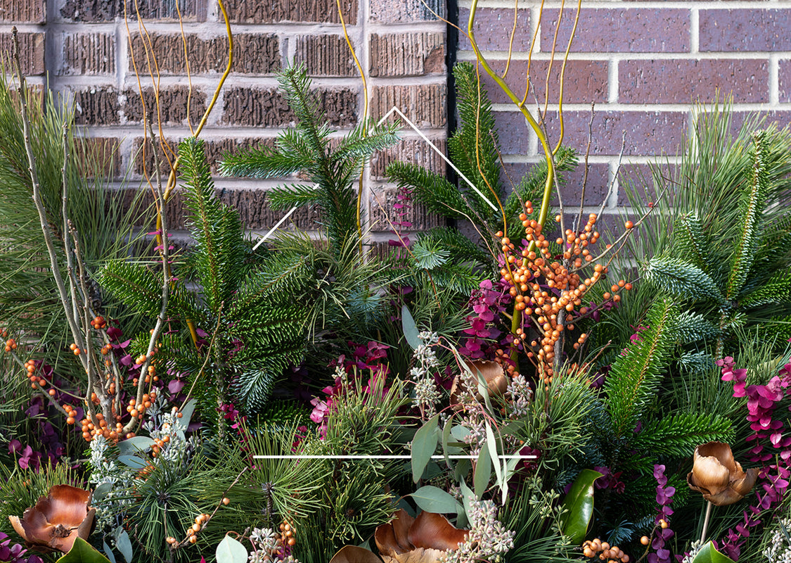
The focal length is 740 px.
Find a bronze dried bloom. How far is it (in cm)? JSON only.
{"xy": [56, 519], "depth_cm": 67.4}
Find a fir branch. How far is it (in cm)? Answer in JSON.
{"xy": [749, 219], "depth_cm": 81.1}
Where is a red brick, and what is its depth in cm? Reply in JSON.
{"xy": [209, 54], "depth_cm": 101.6}
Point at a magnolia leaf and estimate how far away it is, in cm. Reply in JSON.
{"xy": [578, 507], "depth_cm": 69.6}
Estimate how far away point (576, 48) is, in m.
1.05
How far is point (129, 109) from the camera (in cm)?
102.1
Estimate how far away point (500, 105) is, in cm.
105.0
